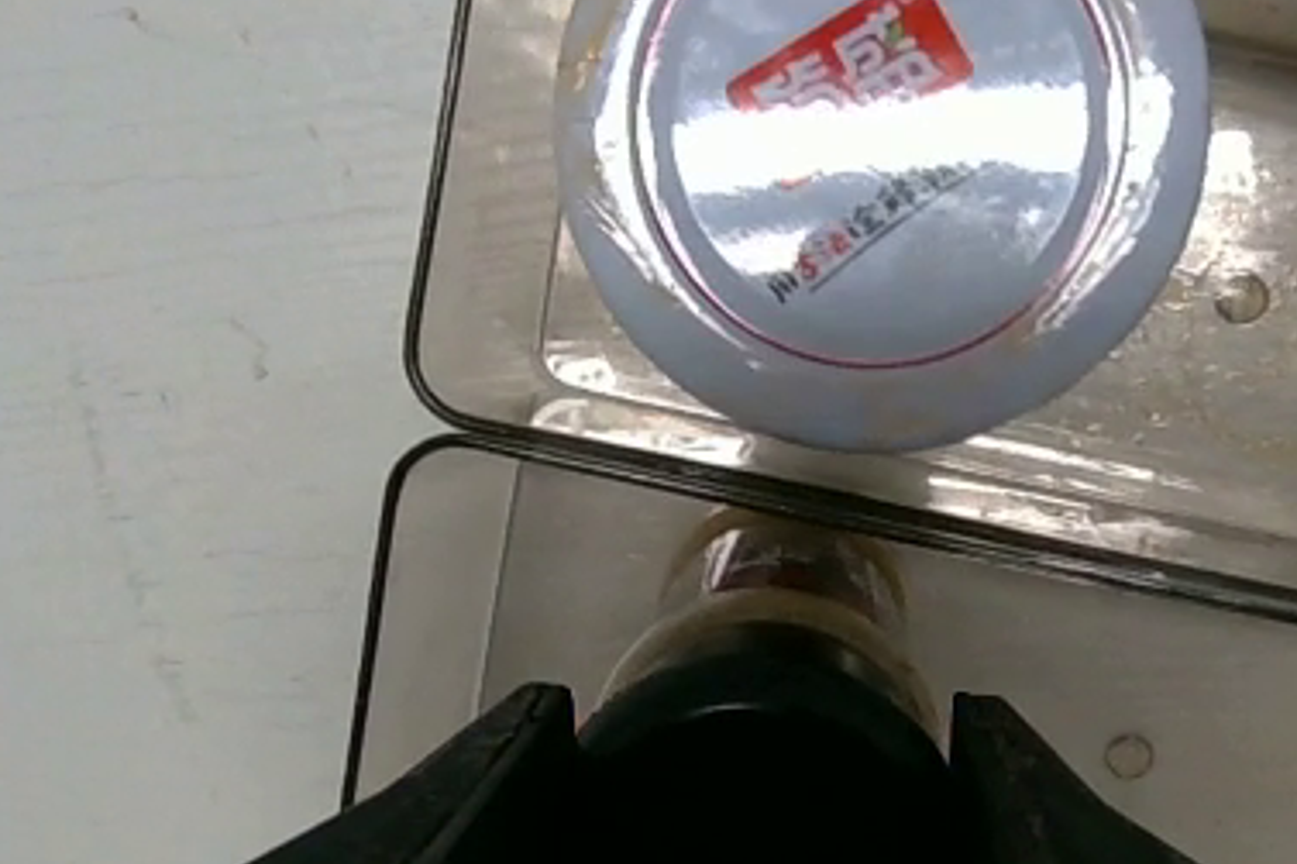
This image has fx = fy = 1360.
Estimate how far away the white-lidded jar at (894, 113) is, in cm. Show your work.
Physical span ≈ 6.0 cm
Edge pixels: (559, 113), (1205, 113)
Span in pixels = 1205 - 559 = 646 px
Distance from the camera = focal length × physical span / span in pixels = 1360 × 6.0 / 646 = 12.6 cm
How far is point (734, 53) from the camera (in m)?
0.123
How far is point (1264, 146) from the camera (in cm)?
21.6
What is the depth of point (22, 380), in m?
0.232
